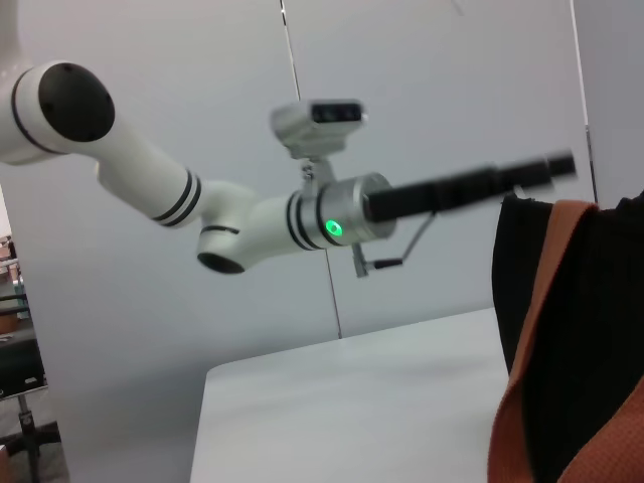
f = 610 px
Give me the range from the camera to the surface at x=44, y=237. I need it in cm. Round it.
79 cm
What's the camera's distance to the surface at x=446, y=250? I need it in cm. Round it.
87 cm
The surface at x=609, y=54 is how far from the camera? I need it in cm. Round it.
84 cm
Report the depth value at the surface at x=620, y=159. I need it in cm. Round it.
86 cm
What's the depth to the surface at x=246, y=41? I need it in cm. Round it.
80 cm
